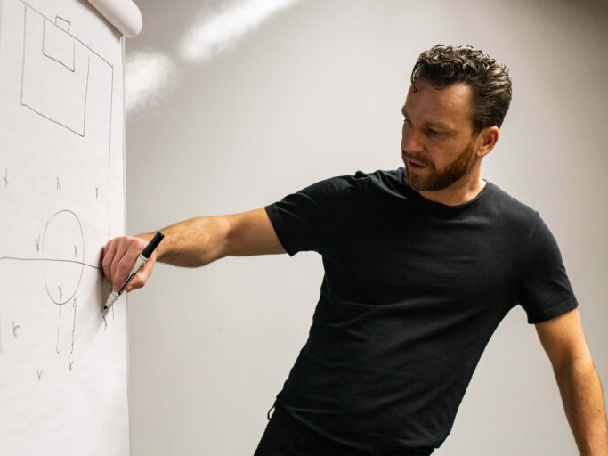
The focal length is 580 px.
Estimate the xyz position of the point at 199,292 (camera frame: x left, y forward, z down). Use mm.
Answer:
(320, 1781, 198)

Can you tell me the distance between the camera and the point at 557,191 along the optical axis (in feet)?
7.04

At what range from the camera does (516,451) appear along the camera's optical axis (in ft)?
6.66

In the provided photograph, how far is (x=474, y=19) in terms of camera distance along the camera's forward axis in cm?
209

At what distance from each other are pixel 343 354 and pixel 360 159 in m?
0.96

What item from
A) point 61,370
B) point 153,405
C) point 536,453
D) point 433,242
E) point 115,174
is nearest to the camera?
point 61,370

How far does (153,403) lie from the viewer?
5.66ft

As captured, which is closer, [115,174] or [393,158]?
[115,174]

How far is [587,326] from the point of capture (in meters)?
2.15

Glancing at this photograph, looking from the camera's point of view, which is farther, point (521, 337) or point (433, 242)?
point (521, 337)

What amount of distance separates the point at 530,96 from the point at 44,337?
6.36ft

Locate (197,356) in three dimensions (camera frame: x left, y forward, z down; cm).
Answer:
(33, 176, 39)

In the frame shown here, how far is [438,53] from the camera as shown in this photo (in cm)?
120

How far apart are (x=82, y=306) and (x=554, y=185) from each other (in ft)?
6.08

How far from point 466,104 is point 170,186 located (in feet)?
3.11

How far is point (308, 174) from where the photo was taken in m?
1.90

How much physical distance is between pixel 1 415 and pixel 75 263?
0.22 metres

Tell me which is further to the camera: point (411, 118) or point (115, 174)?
point (411, 118)

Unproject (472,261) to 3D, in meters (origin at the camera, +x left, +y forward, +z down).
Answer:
(-0.34, 1.18, 0.07)

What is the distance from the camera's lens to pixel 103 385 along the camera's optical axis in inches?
32.2

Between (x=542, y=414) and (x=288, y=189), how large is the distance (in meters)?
1.20

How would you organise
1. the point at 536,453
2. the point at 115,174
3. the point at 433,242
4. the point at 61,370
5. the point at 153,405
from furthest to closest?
the point at 536,453, the point at 153,405, the point at 433,242, the point at 115,174, the point at 61,370

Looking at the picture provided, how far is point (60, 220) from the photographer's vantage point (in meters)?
0.72
